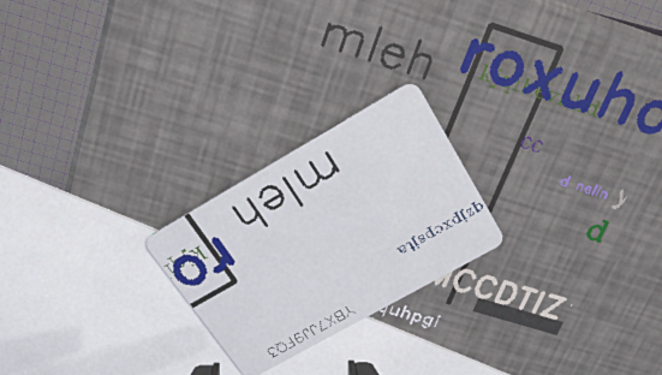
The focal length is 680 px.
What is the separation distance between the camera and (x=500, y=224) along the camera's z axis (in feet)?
0.640

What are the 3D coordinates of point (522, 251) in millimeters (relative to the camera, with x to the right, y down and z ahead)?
(54, 18, 199)

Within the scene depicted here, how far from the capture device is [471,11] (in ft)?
0.570

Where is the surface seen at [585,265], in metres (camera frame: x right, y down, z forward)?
(0.073, 0.022, 0.201)

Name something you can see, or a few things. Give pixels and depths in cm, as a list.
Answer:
- card (328, 233): 19.0 cm

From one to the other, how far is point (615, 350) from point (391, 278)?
74 mm

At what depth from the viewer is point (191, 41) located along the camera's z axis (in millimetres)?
172

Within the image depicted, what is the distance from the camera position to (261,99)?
0.178 metres

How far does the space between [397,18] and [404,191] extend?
0.046 metres

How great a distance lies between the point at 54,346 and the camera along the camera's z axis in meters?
0.199

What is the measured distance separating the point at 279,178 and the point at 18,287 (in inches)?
3.20

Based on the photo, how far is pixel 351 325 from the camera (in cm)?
20.1

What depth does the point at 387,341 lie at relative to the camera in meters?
0.205

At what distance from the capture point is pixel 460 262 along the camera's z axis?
0.643 ft
